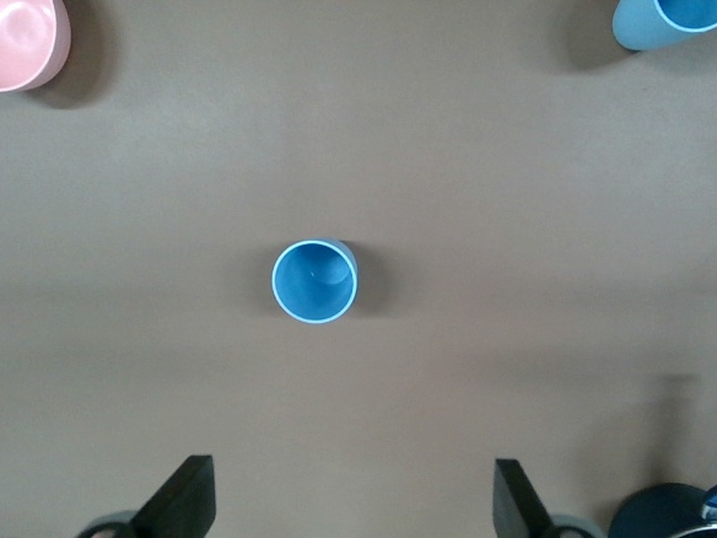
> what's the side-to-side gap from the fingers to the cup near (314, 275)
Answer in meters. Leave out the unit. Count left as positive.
0.071
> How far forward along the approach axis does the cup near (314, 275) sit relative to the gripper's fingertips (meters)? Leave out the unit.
0.384
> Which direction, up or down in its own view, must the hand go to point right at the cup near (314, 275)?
up
